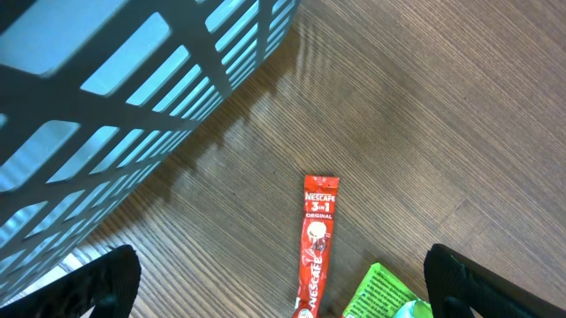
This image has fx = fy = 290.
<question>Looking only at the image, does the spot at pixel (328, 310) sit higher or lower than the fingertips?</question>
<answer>In the image, the spot at pixel (328, 310) appears lower than the fingertips.</answer>
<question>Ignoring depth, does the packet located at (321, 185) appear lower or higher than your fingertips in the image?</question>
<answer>In the image, the packet located at (321, 185) appears higher than the fingertips.</answer>
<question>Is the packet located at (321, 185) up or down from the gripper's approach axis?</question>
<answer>In the tool frame, pointing straight at the packet located at (321, 185) requires the gripper to move down.</answer>
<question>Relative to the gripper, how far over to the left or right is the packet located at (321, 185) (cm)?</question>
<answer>Roughly 3.7 cm to the right for the packet located at (321, 185).</answer>
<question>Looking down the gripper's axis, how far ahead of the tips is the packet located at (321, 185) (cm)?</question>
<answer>17.4 cm in the pointing direction.</answer>
